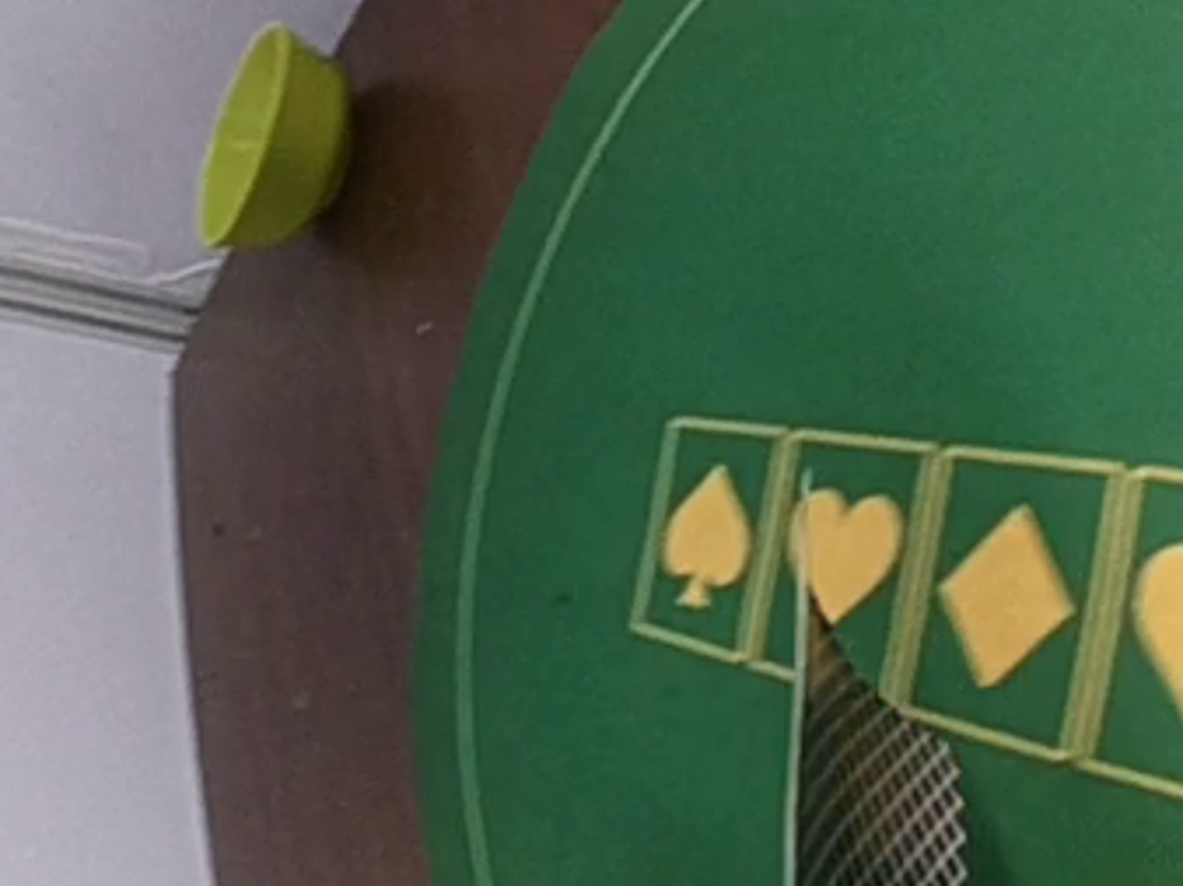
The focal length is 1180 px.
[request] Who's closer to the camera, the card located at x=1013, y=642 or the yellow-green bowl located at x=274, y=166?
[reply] the card
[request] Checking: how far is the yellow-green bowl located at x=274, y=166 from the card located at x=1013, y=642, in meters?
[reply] Approximately 0.412 m.
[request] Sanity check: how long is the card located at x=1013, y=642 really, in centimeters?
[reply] My estimate is 5.7 cm.
